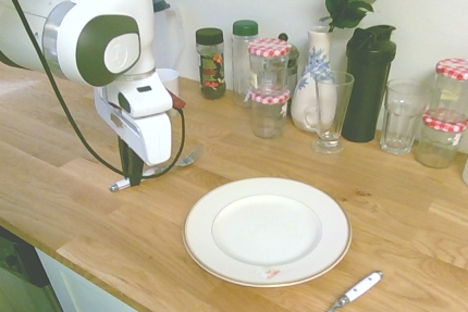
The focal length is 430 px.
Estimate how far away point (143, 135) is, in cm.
61.3
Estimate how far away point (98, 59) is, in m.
0.502
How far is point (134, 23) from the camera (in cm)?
54.0
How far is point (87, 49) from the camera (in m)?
0.491
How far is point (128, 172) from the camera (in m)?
0.743
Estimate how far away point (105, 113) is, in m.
0.720
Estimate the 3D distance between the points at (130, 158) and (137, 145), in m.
0.071
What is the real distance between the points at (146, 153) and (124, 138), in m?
0.080
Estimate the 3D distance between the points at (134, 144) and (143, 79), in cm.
9.9
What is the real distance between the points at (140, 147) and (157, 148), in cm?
3.0
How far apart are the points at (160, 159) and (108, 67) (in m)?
0.165
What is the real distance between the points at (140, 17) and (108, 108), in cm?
18.3
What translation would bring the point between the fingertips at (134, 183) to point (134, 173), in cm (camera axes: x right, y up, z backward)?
0.8, 1.5, 3.0
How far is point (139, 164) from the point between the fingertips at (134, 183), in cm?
5.1
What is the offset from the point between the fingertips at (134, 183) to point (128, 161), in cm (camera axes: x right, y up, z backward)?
0.4, 3.3, 4.8
